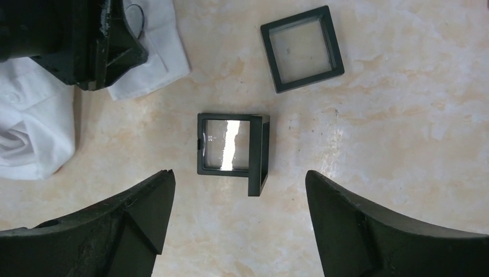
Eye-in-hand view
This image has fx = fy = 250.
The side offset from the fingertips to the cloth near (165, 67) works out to 8.4 cm left.
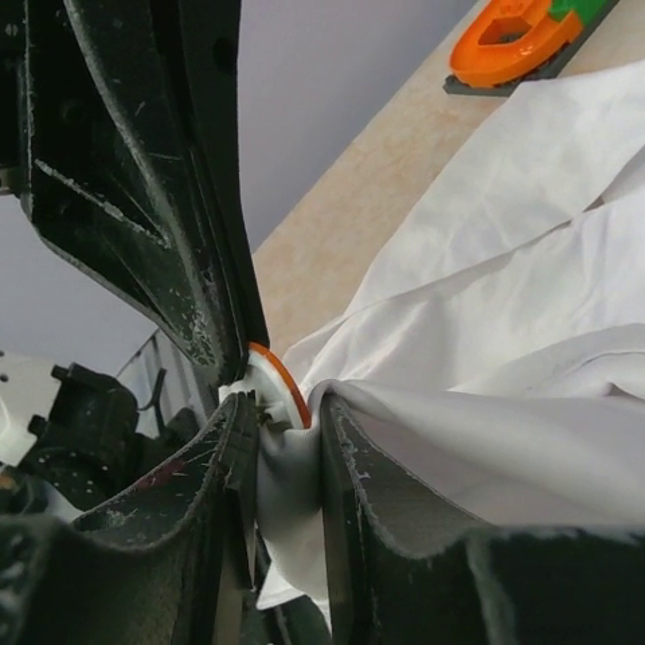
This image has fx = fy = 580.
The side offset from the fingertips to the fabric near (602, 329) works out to 16.0 cm right.
